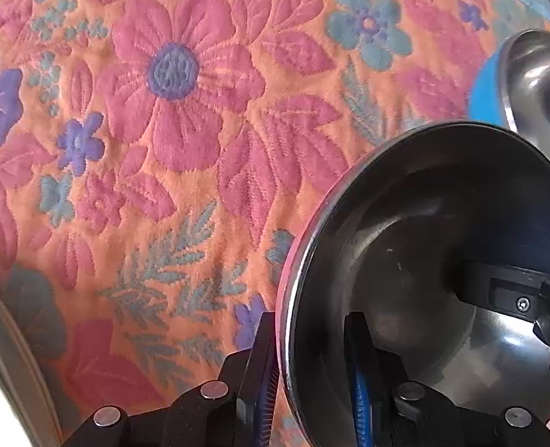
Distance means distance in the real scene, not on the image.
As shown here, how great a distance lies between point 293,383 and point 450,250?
91mm

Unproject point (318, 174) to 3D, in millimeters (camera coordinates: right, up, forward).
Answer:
(23, 26, 190)

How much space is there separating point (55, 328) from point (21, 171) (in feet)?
0.297

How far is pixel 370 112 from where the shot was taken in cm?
19.6

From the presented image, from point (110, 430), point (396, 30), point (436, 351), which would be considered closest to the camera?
point (110, 430)

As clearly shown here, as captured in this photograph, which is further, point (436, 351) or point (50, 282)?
point (50, 282)

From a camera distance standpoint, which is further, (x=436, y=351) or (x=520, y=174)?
(x=436, y=351)

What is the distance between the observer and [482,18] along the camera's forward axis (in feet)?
0.703

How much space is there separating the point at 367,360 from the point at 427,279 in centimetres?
6.3

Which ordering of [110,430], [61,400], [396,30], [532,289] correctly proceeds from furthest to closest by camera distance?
1. [396,30]
2. [61,400]
3. [532,289]
4. [110,430]

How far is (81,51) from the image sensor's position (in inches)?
6.86

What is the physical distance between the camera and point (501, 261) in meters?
0.125

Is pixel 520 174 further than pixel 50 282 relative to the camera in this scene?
No

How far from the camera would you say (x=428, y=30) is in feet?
0.674

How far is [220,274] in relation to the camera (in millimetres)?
181

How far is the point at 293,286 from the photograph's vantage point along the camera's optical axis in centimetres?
8.5

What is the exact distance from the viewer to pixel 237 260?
182 millimetres

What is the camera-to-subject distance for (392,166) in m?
0.113

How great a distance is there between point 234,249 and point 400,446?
13.3 cm

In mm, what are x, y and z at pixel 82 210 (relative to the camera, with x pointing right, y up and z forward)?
(-104, 7, 171)

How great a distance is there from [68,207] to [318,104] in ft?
0.492

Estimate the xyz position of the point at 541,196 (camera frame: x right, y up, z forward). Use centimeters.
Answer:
(9.6, 1.1, 10.3)

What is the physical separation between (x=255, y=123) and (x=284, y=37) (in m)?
0.059
